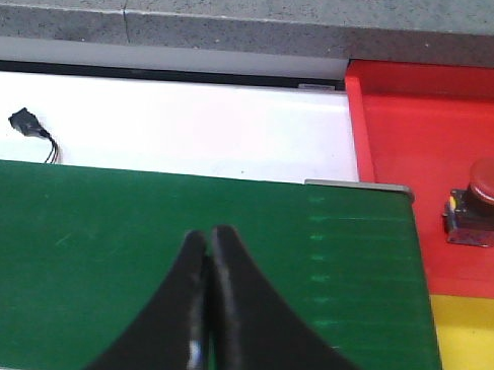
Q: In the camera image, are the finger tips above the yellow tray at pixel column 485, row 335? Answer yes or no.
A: Yes.
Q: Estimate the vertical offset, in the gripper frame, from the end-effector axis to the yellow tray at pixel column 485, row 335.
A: Down 0.19 metres.
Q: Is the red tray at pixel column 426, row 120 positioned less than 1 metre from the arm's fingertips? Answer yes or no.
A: Yes.
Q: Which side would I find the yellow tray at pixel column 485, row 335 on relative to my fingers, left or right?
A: Right.
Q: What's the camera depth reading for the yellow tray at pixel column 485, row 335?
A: 0.36 metres.
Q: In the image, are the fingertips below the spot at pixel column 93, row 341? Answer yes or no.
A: No.
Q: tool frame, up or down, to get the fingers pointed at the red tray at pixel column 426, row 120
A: Down.
